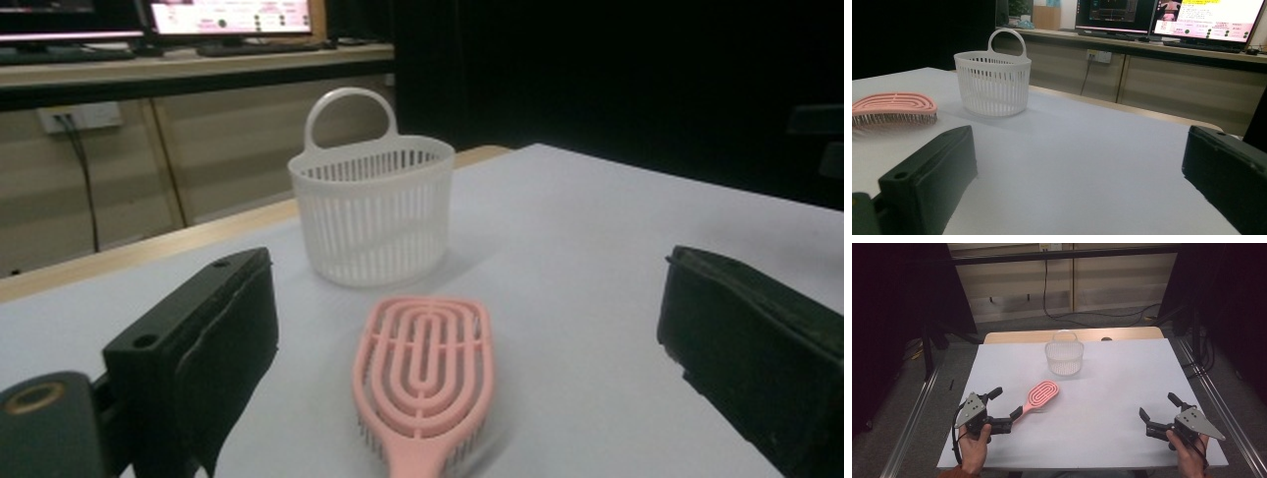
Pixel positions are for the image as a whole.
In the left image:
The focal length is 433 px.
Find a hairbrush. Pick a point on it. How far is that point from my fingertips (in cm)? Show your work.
Where the fingertips would meet: at (462, 263), depth ~ 11.2 cm
Hairbrush: at (426, 383), depth ~ 21.5 cm
Forward = object depth - fingertip depth = 21.5 - 11.2 = 10.3 cm
Right of the fingertips ~ -0.7 cm
Down from the fingertips ~ 6.6 cm
Straight-line distance = sqrt(forward**2 + right**2 + down**2) = sqrt(10.3**2 + (-0.7)**2 + 6.6**2) = 12.3 cm
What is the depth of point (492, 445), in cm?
22.1
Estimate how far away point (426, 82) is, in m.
1.477
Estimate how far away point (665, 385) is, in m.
0.257
